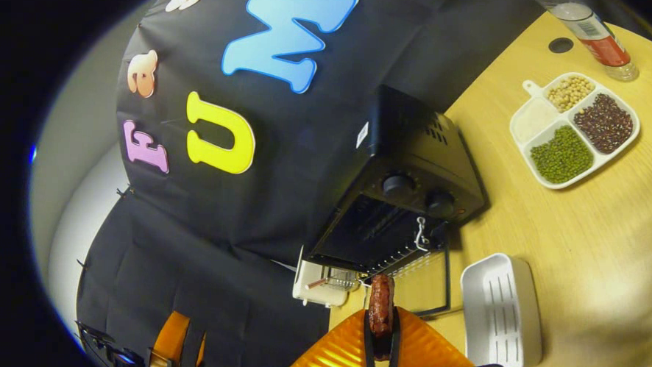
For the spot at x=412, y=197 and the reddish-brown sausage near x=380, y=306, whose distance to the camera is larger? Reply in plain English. That's the spot at x=412, y=197.
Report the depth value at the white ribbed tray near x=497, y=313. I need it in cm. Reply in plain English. Close to 16.2 cm.
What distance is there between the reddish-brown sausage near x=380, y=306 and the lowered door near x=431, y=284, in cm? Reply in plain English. I'd say 26.7 cm.
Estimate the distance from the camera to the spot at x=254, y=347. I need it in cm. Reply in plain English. About 102.7 cm.
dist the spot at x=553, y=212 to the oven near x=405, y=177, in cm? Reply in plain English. About 17.3 cm, straight-line.
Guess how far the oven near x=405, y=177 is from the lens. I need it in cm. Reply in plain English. I'd estimate 24.2 cm.
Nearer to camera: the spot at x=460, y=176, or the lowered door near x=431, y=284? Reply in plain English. Going with the spot at x=460, y=176.
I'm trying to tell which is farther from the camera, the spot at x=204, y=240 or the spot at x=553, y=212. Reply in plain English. The spot at x=204, y=240, I'd say.
